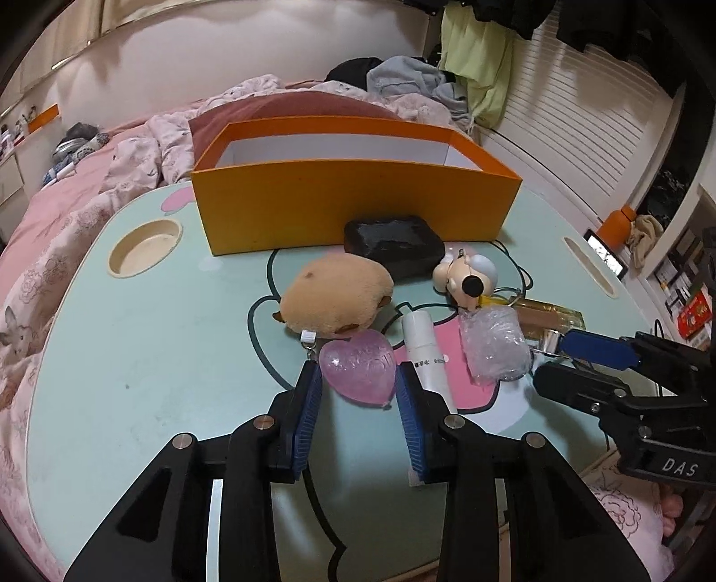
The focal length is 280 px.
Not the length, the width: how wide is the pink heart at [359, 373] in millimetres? 32
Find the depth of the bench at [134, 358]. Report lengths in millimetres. 119
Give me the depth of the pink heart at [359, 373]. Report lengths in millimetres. 116
